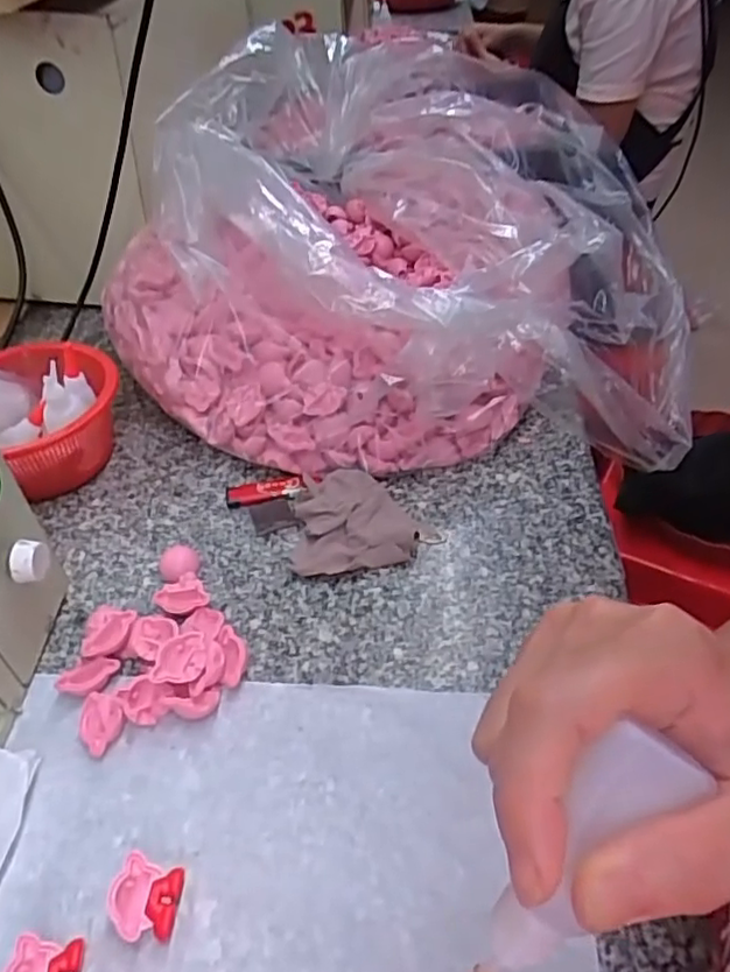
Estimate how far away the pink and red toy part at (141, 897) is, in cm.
35.1
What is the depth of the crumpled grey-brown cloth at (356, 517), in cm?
52.6
